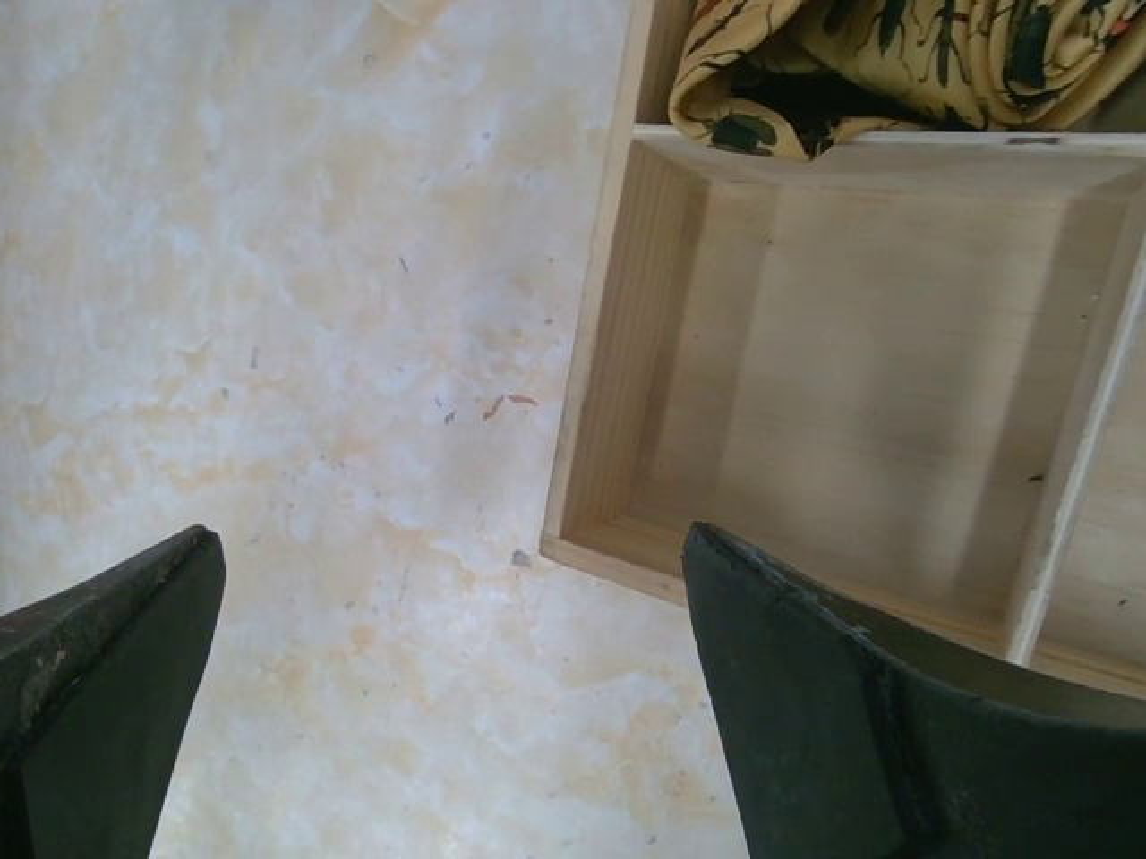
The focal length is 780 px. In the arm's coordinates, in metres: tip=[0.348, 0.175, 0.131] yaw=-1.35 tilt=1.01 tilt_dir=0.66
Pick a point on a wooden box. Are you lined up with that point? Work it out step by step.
Wooden box: at (901, 380)
Spot straight below the gripper: (654, 503)
Error right in the image: about 0.069 m
Error up in the image: about 0.036 m
Image right, in the arm's axes = (cos(yaw), sin(yaw)) = (cos(-1.35), sin(-1.35)) = (0.219, -0.976)
Image up, in the arm's axes = (-sin(yaw), cos(yaw)) = (0.976, 0.219)
Move = error right * image right + error up * image up = 0.069 * (0.219, -0.976) + 0.036 * (0.976, 0.219) = (0.050, -0.059) m
Target = tip + move = (0.348, 0.175) + (0.050, -0.059) = (0.398, 0.116) m
Distance to move = sqrt(0.050^2 + (-0.059)^2) = 0.077 m
Lined up (within 0.02 m)? 0.077 >= 0.02, so no
